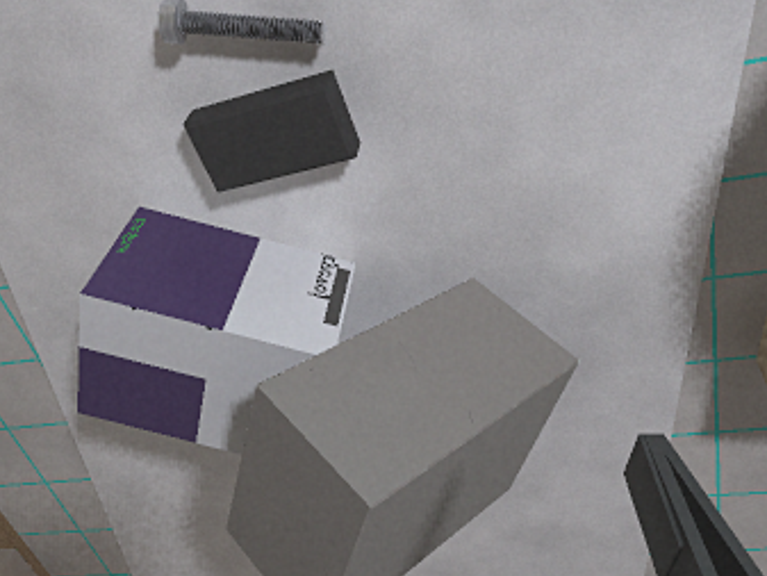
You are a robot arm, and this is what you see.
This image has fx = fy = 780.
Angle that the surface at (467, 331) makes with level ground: 90°
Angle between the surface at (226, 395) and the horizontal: 0°
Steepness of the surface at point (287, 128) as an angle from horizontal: 0°
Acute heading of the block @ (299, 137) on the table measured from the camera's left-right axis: 18°
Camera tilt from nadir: 38°
